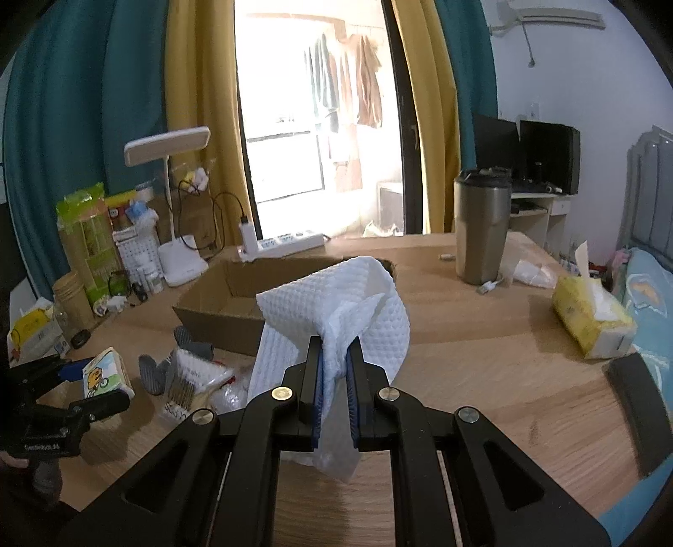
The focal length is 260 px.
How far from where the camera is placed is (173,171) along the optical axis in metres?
0.50

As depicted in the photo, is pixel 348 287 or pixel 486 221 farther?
pixel 486 221

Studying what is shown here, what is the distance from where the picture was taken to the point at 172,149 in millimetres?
333

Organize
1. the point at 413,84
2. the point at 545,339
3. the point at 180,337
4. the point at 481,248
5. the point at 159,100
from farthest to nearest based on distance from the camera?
1. the point at 413,84
2. the point at 159,100
3. the point at 481,248
4. the point at 180,337
5. the point at 545,339

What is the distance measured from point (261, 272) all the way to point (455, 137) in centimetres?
95.1

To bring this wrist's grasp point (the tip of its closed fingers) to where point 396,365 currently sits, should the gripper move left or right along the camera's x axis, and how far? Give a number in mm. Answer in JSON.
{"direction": "right", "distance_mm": 36}

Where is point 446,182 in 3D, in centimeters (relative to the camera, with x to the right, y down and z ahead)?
(46.2, -37.7, 94.1)

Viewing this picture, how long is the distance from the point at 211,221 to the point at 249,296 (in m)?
0.30

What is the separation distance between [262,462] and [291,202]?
2.29 meters

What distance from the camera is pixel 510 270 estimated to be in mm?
323

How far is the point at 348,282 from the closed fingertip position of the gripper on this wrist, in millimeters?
33

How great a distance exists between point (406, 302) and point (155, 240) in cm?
53.1

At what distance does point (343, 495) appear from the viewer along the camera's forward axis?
0.14 metres

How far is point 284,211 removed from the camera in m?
2.23

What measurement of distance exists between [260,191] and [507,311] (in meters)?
2.14

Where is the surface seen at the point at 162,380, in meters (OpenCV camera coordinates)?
(-0.192, 0.118, 0.229)

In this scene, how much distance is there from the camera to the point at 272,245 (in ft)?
1.75

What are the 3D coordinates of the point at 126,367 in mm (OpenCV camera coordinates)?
(-290, 131, 262)

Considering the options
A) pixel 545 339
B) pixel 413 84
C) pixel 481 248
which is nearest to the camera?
pixel 545 339

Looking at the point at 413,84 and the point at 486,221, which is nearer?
the point at 486,221

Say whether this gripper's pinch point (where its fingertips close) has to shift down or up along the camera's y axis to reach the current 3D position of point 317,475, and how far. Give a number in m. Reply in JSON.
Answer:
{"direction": "down", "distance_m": 0.117}

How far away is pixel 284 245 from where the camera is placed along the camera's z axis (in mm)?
534

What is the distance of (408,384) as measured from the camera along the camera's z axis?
225mm

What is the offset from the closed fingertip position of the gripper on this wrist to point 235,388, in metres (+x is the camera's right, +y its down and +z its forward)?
(-0.083, 0.058, 0.064)

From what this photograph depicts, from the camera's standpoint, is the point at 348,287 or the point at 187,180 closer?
the point at 348,287

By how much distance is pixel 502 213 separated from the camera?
28.8cm

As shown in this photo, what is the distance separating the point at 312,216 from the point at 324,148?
2.070ft
